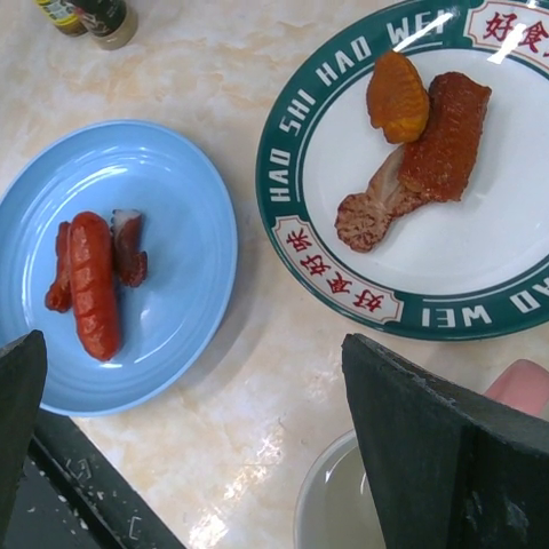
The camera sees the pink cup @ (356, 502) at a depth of 21.0 cm.
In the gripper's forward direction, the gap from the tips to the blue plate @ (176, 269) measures 13.2 cm.
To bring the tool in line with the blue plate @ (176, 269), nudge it left.
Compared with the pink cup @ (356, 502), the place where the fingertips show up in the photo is higher.
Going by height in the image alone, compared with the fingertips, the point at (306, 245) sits higher.
